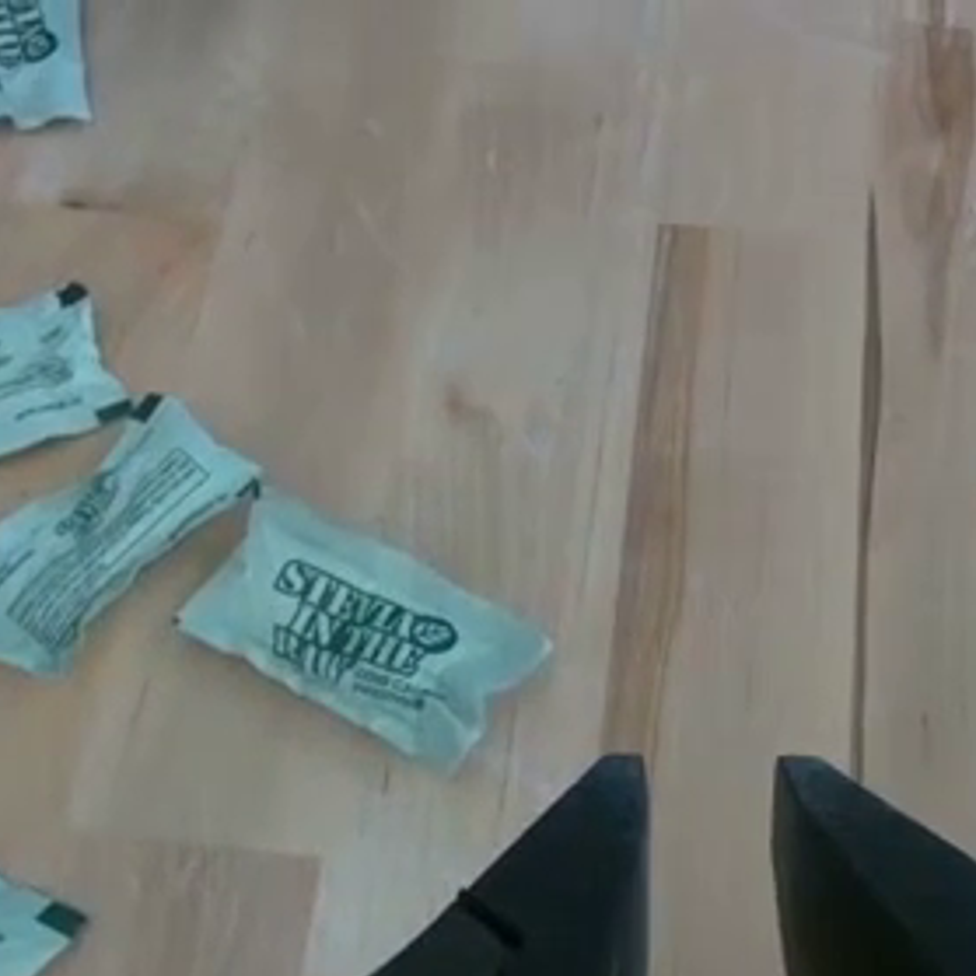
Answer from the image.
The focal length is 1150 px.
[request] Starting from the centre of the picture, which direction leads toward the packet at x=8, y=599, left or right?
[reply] Left
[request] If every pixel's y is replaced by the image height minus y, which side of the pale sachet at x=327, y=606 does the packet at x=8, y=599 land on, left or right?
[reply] Left
